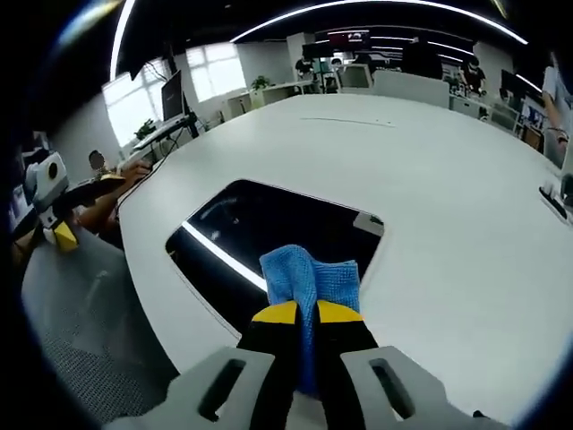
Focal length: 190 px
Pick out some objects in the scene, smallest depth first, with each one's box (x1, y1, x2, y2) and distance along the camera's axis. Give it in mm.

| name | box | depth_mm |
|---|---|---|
| black glossy tablet | [167, 180, 384, 332] | 185 |
| black computer monitor | [161, 71, 184, 121] | 622 |
| green potted plant | [252, 75, 270, 91] | 3599 |
| white desk | [222, 80, 315, 121] | 4061 |

